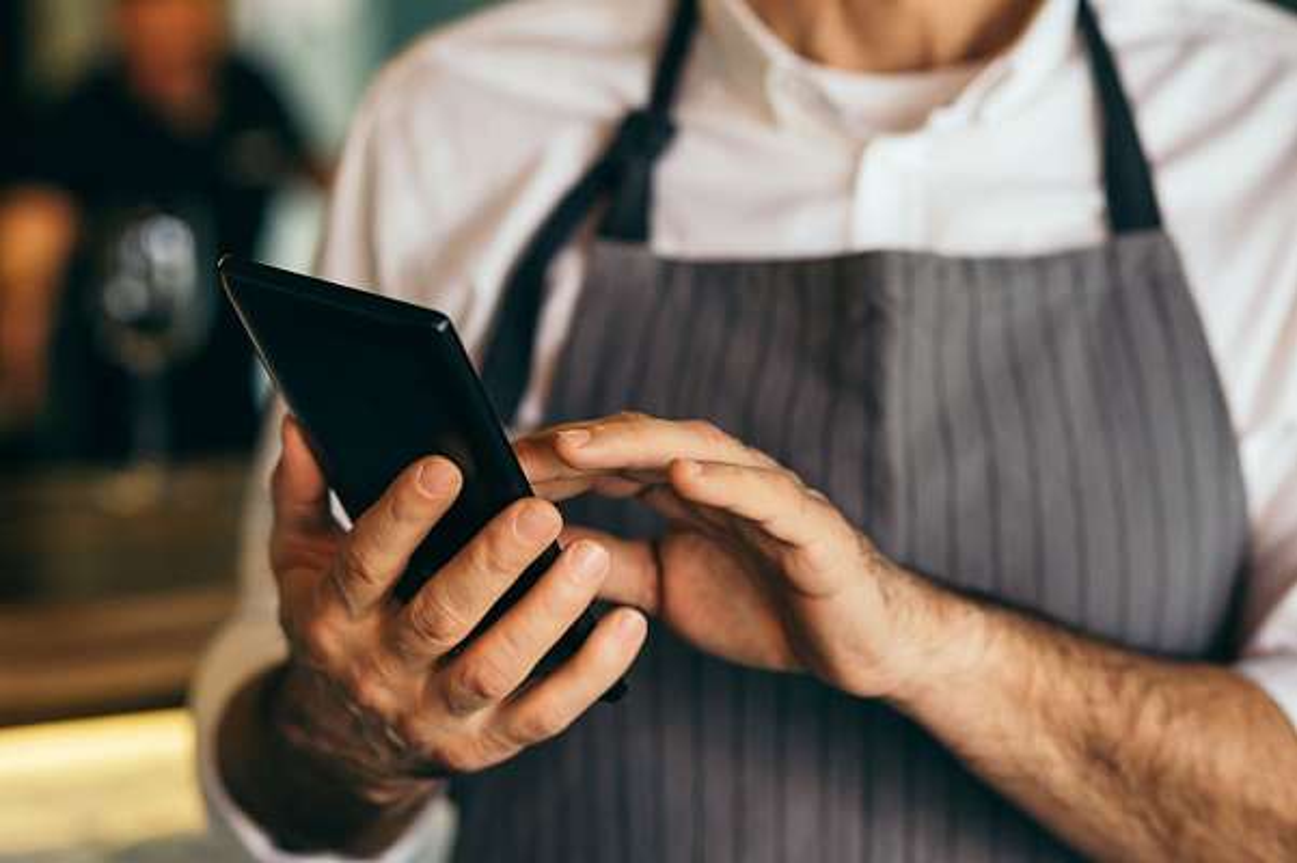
What's the actual width across the wine glass?
Around 2.6 inches

Which is farther out, the black smartphone @ column 387, row 411 or the wine glass?
The wine glass

Give the true size of the wine glass along its longest axis.
Around 6.8 inches

How long is the black smartphone @ column 387, row 411 please?
Around 6.6 inches

